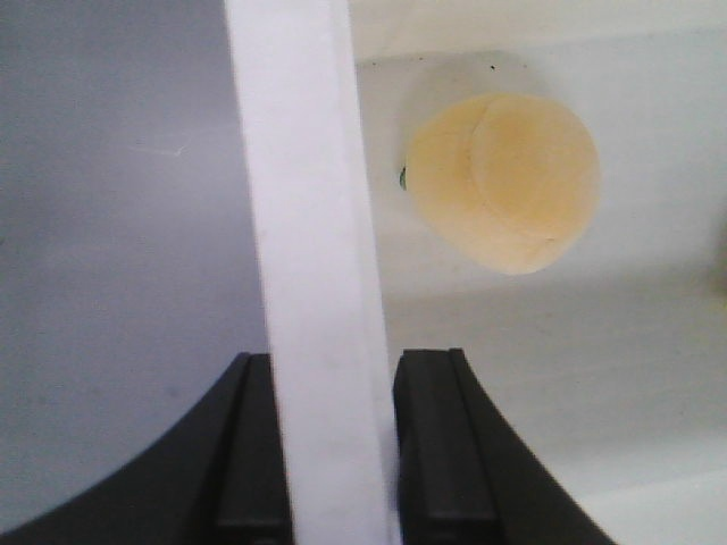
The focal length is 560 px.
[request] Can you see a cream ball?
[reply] Yes.
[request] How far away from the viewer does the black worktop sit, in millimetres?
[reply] Not in frame.
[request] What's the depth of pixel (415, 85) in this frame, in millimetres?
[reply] 291
